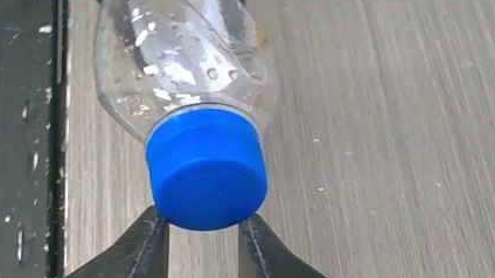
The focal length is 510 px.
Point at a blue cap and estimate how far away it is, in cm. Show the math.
Location: (203, 146)
Edge pixels: (196, 109), (216, 228)
Apparent size = √((216 - 196)² + (228 - 109)²) = 121 px
True size ≈ 3.1 cm
Distance = focal length × true size / apparent size = 510 × 3.1 / 121 = 13.1 cm
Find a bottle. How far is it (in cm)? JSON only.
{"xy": [186, 84], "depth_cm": 13.3}
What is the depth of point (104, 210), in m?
0.339
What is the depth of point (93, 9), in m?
0.390
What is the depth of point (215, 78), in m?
0.134
